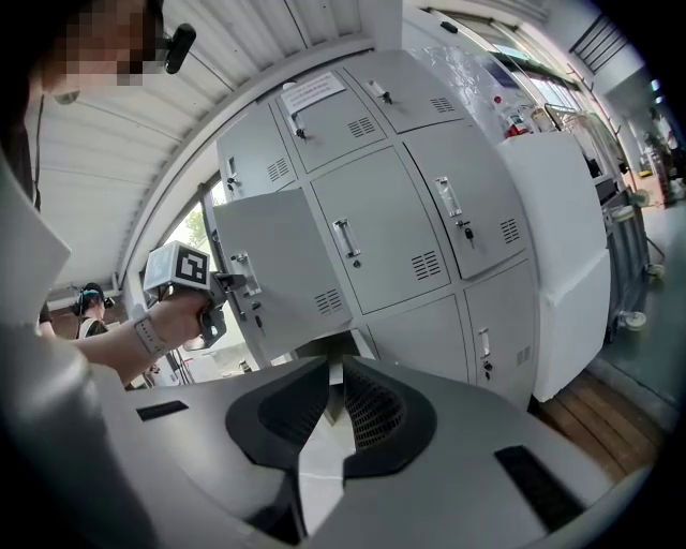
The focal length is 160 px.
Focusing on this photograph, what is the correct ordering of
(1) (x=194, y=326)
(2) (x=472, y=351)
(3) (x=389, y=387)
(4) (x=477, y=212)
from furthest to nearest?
(2) (x=472, y=351), (4) (x=477, y=212), (1) (x=194, y=326), (3) (x=389, y=387)

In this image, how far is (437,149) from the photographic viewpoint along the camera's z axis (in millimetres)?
346

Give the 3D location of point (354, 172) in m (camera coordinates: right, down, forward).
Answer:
(0.040, -0.289, 0.405)

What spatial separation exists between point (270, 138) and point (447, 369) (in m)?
0.973

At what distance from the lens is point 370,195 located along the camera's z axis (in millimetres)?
406

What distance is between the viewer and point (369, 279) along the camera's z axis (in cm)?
43.5

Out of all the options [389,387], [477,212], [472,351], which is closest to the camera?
[389,387]

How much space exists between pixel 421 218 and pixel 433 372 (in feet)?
1.534

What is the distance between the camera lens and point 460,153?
33.2 centimetres

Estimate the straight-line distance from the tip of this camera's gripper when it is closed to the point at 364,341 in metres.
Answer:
0.389

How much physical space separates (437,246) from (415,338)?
267 millimetres

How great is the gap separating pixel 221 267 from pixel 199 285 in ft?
4.891

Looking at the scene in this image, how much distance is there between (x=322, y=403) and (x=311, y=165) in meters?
0.540

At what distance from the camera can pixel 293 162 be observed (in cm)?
43.7

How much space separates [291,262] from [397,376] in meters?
0.389

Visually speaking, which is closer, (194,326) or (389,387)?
(389,387)

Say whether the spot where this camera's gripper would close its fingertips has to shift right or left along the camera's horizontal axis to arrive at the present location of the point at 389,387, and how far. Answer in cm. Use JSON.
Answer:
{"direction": "right", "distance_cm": 3.0}

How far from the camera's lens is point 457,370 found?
1.335ft

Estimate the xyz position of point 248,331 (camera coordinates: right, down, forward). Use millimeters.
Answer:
(-897, 552, 1410)

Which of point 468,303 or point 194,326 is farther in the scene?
point 468,303

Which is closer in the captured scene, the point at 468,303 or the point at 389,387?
the point at 389,387

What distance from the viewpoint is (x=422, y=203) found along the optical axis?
0.381 m

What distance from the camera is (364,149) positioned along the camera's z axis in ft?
1.278

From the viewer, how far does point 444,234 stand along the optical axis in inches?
14.91

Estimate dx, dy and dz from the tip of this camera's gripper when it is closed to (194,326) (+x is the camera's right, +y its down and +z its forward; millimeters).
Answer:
(-233, 31, 100)

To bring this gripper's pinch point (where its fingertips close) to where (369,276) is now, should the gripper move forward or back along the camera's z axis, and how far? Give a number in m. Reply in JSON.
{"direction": "forward", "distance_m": 0.328}

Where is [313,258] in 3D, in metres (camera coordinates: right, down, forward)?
(-0.074, -0.046, 0.448)
